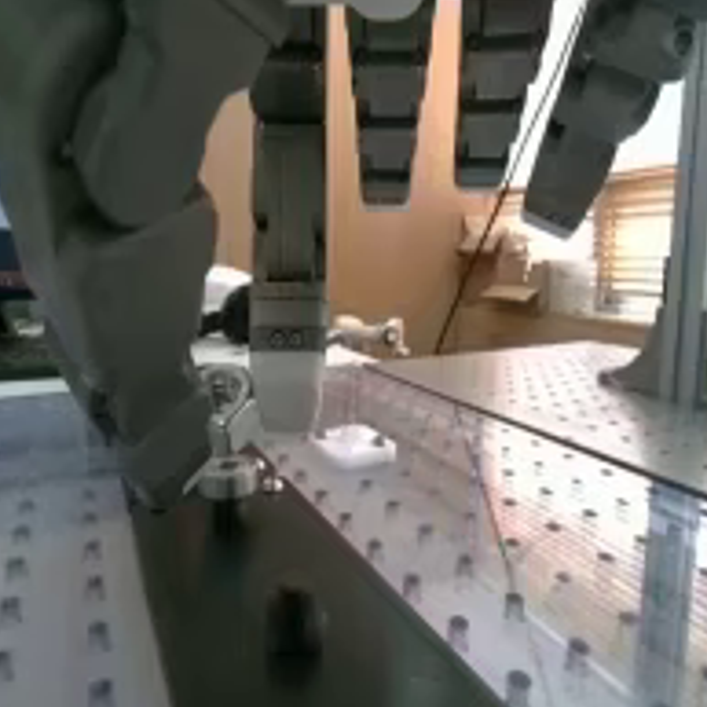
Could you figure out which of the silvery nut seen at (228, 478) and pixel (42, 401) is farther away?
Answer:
Pixel (42, 401) is more distant.
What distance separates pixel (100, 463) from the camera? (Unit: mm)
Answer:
It's about 276 millimeters away.
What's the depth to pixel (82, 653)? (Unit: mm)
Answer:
Pixel (82, 653) sits about 142 millimeters away.
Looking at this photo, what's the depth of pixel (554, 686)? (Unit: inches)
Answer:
Looks like 5.2 inches.
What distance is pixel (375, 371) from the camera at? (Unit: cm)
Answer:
51.3 centimeters, roughly.
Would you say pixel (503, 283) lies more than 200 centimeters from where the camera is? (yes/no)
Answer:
yes
